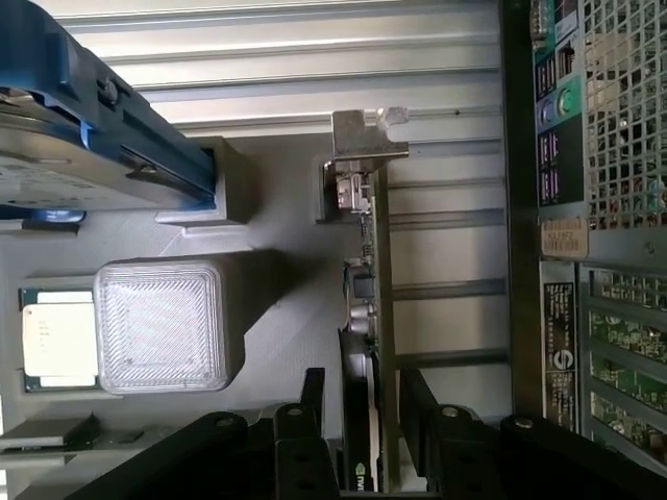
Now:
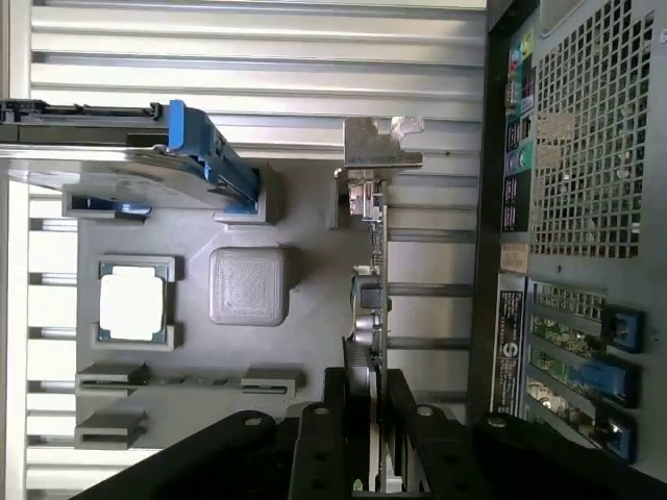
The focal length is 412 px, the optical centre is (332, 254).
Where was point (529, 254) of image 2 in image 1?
[588, 232]
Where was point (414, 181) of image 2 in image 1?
[420, 152]
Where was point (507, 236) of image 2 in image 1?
[547, 212]
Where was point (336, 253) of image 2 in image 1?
[327, 252]
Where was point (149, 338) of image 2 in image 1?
[91, 382]
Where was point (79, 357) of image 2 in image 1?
[5, 415]
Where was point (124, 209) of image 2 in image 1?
[50, 218]
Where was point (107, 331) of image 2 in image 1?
[36, 378]
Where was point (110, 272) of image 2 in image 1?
[35, 301]
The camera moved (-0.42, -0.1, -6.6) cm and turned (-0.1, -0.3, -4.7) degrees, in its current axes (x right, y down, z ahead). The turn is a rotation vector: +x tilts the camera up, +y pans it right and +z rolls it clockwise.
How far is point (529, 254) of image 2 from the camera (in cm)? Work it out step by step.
In image 1: (588, 232)
Lens distortion: small
Corrected for the turn = (588, 232) rotated by (0.1, 0.3, 4.7) degrees = (592, 252)
Disparity in x = 592 - 529 = 63 px
Pixels from centre = 592 - 332 = 260 px
Depth = (focal length * move right - pixels from centre * move ahead) / disparity = (412 * (-0.42) - 260 * (-6.6)) / 63 = (-173.04 - (-1716)) / 63 = 1542.96 / 63 = 24.5 cm
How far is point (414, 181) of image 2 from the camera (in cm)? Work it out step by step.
In image 1: (420, 152)
Lens distortion: small
Corrected for the turn = (420, 152) rotated by (0.1, 0.3, 4.7) degrees = (430, 159)
Disparity in y = 159 - 181 = -22 px
Pixels from centre = 159 - 254 = -95 px
Depth = (focal length * move down - pixels from centre * move ahead) / disparity = (412 * (-0.1) - (-95) * (-6.6)) / (-22) = (-41.2 - 627) / (-22) = -668.2 / (-22) = 30.4 cm
